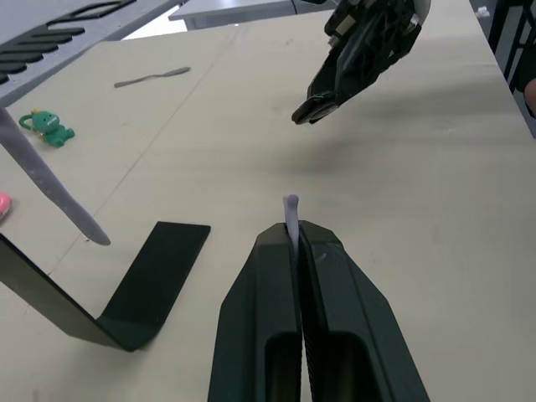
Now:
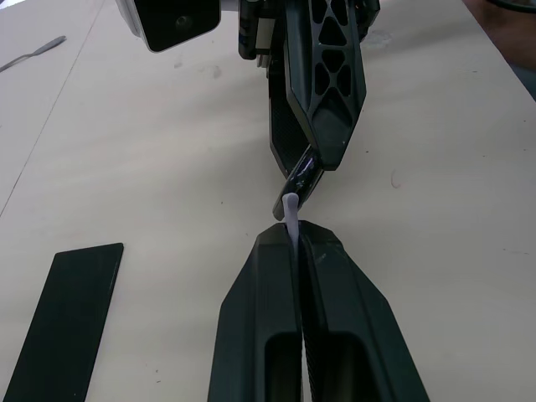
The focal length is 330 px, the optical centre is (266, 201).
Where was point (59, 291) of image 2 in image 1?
[155, 249]
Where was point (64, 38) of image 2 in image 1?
[188, 68]
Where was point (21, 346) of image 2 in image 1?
[118, 280]
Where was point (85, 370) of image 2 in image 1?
[166, 307]
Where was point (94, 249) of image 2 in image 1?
[187, 226]
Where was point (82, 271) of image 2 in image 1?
[175, 239]
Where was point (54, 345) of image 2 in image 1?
[145, 284]
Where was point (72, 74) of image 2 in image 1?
[191, 97]
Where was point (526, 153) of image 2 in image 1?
out of view
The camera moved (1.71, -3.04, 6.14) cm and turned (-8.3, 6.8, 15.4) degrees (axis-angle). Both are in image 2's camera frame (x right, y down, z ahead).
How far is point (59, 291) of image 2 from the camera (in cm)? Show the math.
In image 1: (155, 249)
Lens distortion: small
Corrected for the turn = (155, 249) rotated by (8.3, -6.8, -15.4) degrees = (123, 236)
Disparity in x = 123 - 59 = 64 px
Pixels from centre = 123 - 266 = -143 px
Depth = (focal length * move right - pixels from centre * move ahead) / disparity = (330 * 1.71 - (-143) * 6.14) / 64 = (564.3 - (-878.02)) / 64 = 1442.32 / 64 = 22.5 cm
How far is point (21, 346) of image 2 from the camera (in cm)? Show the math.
In image 1: (118, 280)
Lens distortion: small
Corrected for the turn = (118, 280) rotated by (8.3, -6.8, -15.4) degrees = (96, 277)
Disparity in x = 96 - 21 = 75 px
Pixels from centre = 96 - 266 = -170 px
Depth = (focal length * move right - pixels from centre * move ahead) / disparity = (330 * 1.71 - (-170) * 6.14) / 75 = (564.3 - (-1043.8)) / 75 = 1608.1 / 75 = 21.4 cm
